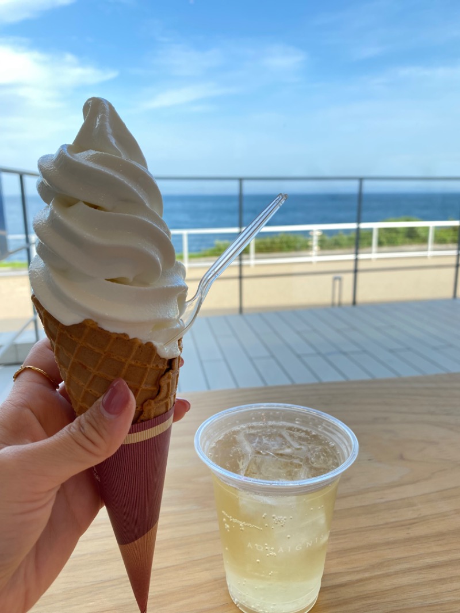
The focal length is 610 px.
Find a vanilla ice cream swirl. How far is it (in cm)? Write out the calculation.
Location: (107, 236)
Endpoints: (86, 102), (130, 337)
Size in the image = √((130 − 86)² + (337 − 102)²) = 239 px
Actual size ≈ 13.4 cm
Depth = focal length × actual size / size in the image = 610 × 13.4 / 239 = 34.2 cm
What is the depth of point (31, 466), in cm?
30.4
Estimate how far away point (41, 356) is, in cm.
43.1
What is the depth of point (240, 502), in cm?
32.5
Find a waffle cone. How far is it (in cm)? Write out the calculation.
Location: (109, 364)
Endpoints: (32, 300), (174, 396)
Size in the image = √((174 − 32)² + (396 − 300)²) = 171 px
Actual size ≈ 9.6 cm
Depth = focal length × actual size / size in the image = 610 × 9.6 / 171 = 34.2 cm
